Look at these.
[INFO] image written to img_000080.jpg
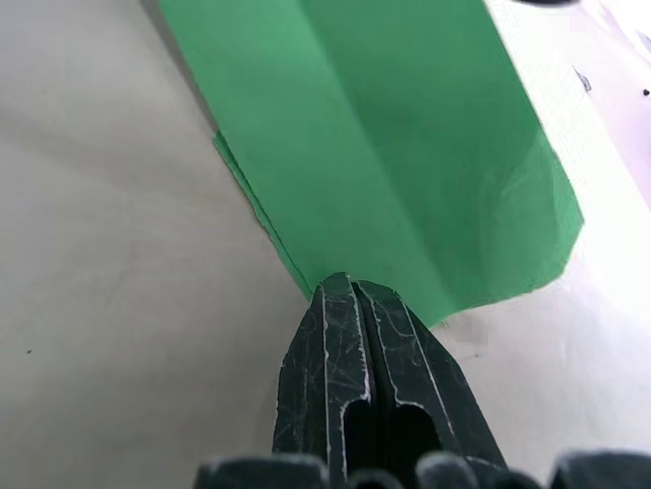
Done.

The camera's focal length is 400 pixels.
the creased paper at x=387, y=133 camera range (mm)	119
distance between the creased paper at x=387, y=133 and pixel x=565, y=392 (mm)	102
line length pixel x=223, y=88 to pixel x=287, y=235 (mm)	44
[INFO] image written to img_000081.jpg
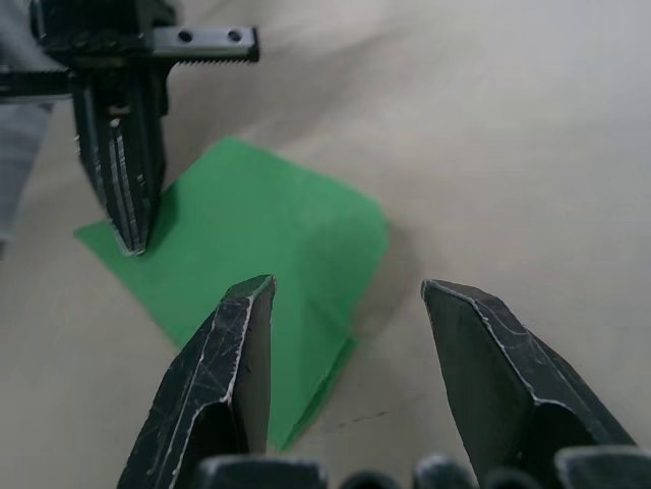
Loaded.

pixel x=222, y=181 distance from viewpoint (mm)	158
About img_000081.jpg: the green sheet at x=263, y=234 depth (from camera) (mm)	138
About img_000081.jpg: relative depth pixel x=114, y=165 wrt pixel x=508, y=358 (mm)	82
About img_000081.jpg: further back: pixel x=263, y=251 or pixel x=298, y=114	pixel x=298, y=114
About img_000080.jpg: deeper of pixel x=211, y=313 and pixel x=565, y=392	pixel x=565, y=392
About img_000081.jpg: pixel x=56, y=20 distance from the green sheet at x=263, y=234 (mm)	102
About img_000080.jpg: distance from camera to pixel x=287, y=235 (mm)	106
